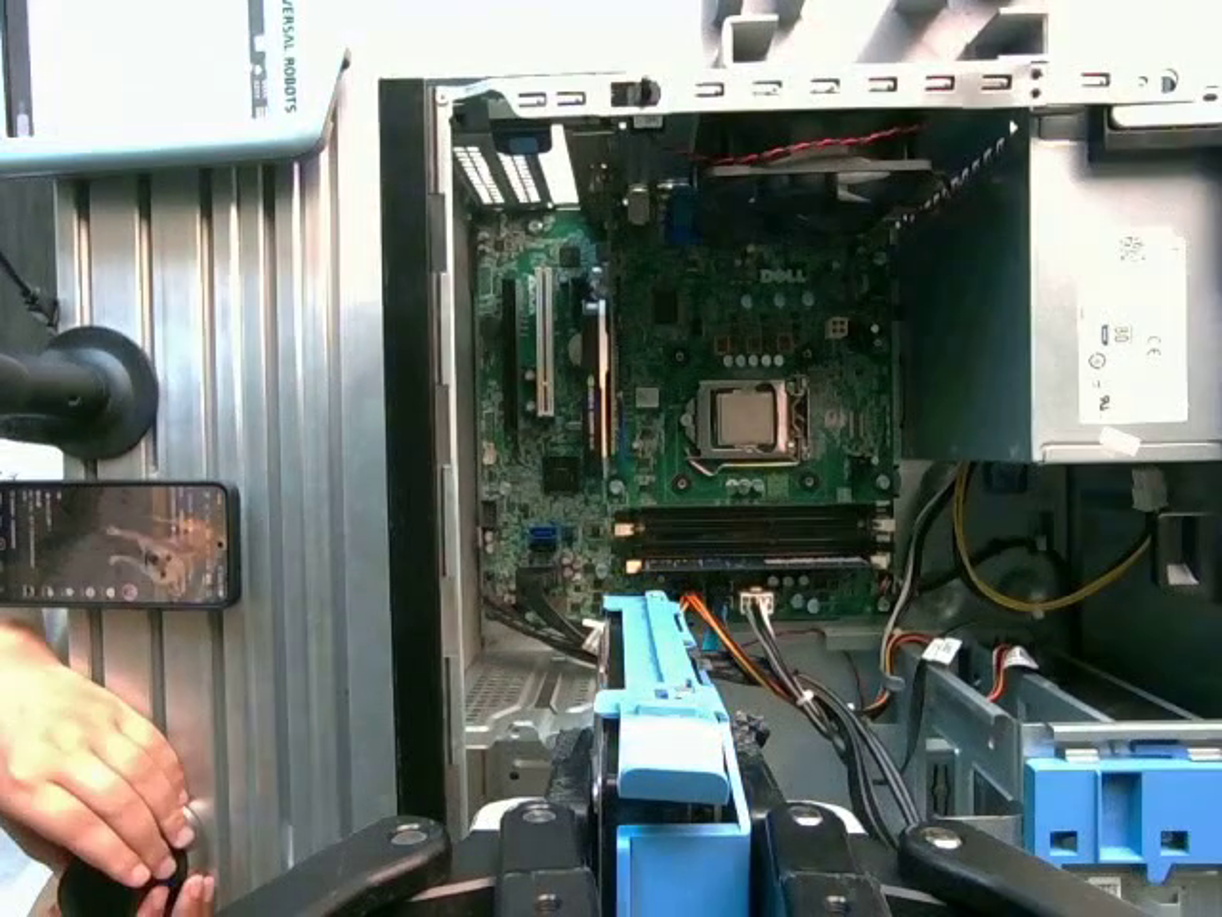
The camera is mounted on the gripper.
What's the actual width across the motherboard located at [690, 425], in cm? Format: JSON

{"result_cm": 24.3}

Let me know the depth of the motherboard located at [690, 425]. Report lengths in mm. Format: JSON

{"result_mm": 442}

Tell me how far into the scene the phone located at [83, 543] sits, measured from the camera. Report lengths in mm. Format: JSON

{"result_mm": 465}

